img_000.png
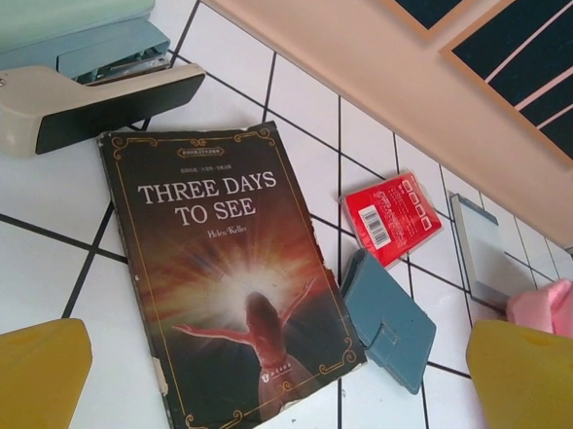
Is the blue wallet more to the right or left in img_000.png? right
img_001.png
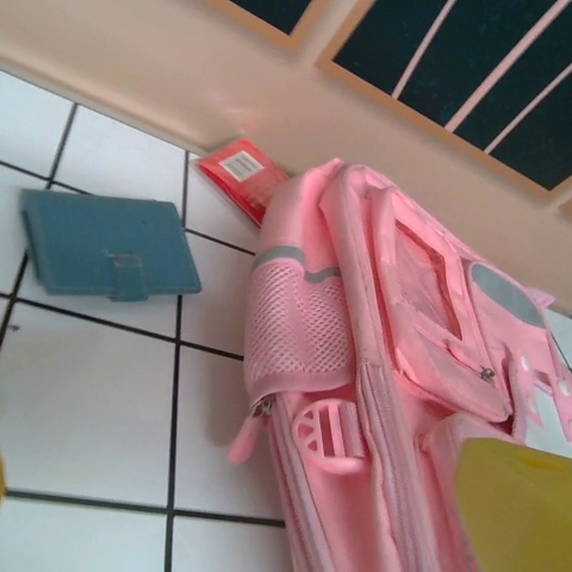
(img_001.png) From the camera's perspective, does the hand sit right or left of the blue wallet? right
